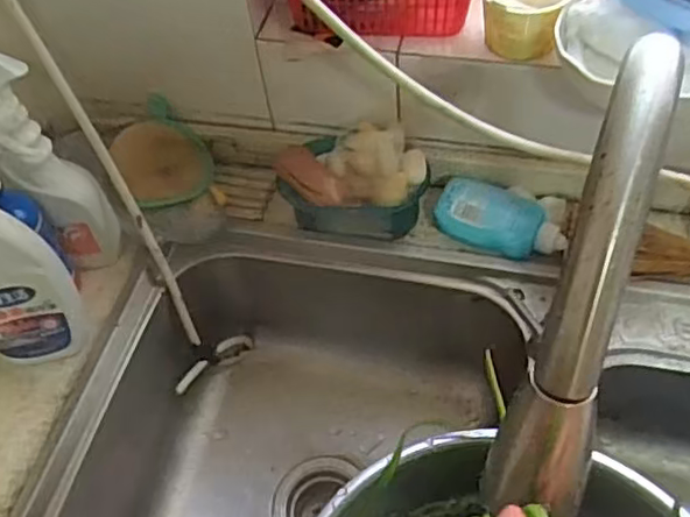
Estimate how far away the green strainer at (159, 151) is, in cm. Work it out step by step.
Endpoints: (158, 94), (219, 203)
Actual size: about 13.9 cm
Size in pixels = sqrt((219 - 158)^2 + (203 - 94)^2) = 125 px
Focal length: about 720 px
Depth = focal length * actual size / size in pixels = 720 * 13.9 / 125 = 80.1 cm
